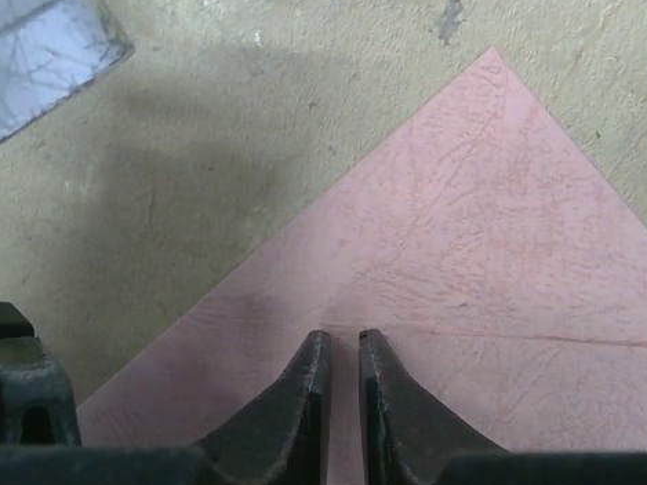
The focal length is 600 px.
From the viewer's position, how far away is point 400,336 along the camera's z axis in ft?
0.49

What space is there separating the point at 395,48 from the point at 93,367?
0.11 m

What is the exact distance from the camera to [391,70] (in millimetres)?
148

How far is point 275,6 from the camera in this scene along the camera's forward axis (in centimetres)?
15.0

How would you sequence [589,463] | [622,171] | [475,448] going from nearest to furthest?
[589,463]
[475,448]
[622,171]

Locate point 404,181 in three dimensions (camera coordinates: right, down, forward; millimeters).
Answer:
(20, -15, 149)

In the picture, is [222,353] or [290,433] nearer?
[290,433]

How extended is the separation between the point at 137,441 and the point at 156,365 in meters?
0.02

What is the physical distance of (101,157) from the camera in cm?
15.6

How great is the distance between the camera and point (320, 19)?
0.15 m

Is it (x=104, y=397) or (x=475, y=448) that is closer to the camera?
(x=475, y=448)

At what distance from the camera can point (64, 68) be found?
0.249 ft

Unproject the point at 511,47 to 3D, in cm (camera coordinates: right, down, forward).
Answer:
(4.5, -4.7, 14.5)

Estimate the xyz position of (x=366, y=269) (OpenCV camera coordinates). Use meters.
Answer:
(0.011, 0.007, 0.151)

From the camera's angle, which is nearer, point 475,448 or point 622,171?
point 475,448

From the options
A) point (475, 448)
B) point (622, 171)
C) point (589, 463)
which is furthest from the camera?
point (622, 171)

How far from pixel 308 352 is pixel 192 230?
4.3 centimetres

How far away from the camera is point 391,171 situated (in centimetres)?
14.9

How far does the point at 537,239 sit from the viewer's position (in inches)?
5.76

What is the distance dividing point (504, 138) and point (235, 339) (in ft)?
0.28

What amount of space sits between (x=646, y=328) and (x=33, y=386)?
0.14 metres

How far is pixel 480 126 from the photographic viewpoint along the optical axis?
146 millimetres

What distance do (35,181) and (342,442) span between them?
105 millimetres
